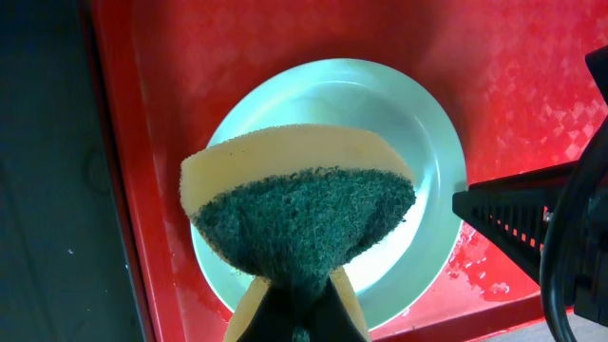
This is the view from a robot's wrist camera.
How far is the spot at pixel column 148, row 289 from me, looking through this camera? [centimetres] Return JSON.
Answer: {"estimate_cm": 18.5}
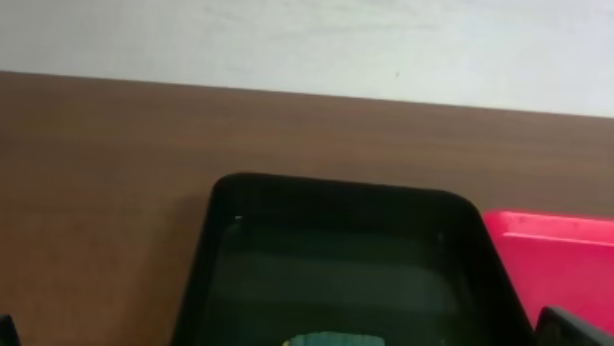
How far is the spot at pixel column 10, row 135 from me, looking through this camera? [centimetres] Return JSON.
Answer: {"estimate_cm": 47.7}
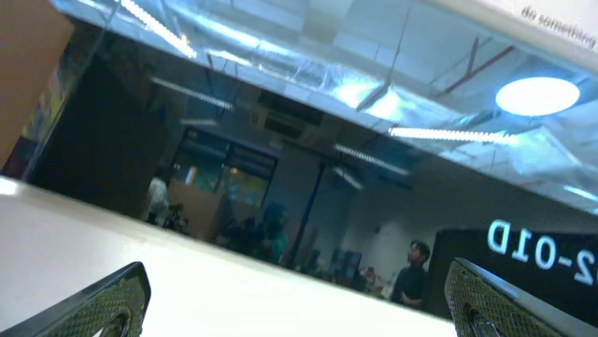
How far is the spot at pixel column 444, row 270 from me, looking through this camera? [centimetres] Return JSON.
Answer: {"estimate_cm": 76.3}
